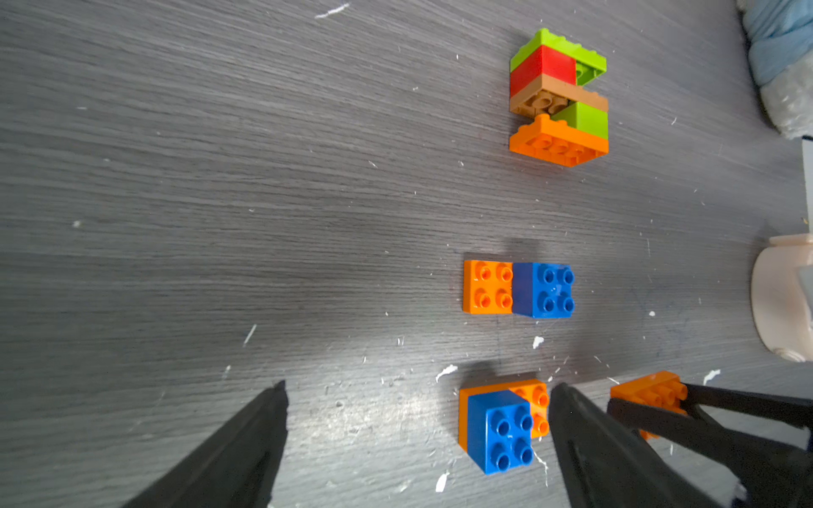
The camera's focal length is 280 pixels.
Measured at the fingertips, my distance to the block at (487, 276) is 0.101 m.
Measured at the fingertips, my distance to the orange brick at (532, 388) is 0.128 m.
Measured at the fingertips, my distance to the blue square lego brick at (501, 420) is 0.081 m.
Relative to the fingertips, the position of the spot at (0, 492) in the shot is lower.
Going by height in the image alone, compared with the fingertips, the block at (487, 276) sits higher.
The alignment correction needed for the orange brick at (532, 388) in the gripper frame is 0.078 m right and 0.077 m down.
